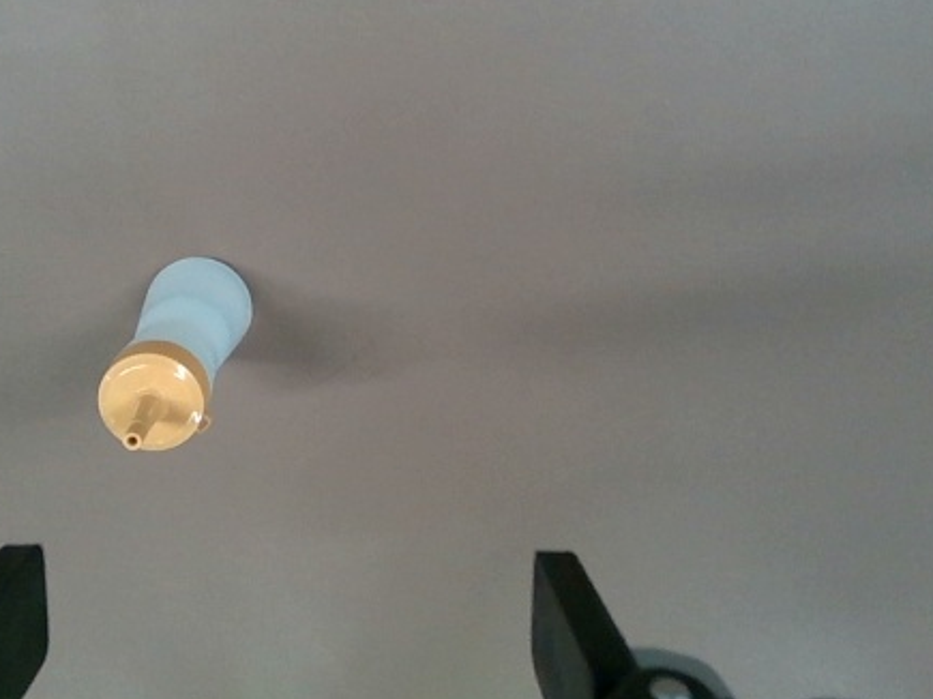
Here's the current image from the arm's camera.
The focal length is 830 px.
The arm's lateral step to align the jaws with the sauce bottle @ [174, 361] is 7.4 cm to the left.
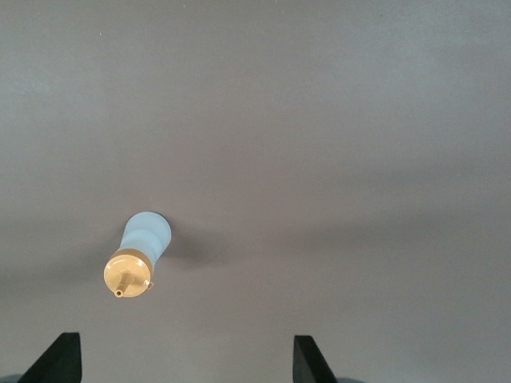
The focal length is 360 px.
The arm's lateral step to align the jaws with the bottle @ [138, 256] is 7.2 cm to the left.
